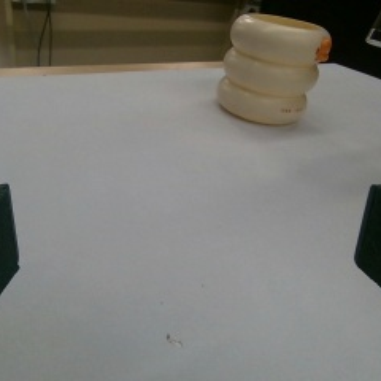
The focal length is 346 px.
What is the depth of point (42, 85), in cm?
39.7
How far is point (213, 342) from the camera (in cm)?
15.7
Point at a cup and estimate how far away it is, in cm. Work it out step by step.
Location: (273, 72)
Opposite edges: (224, 59), (317, 80)
Size in pixels = sqrt((317 - 224)^2 + (80 - 59)^2) = 95 px
Real size: about 9.9 cm
Distance = focal length * real size / size in pixels = 346 * 9.9 / 95 = 36.1 cm
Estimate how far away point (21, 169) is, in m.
0.251
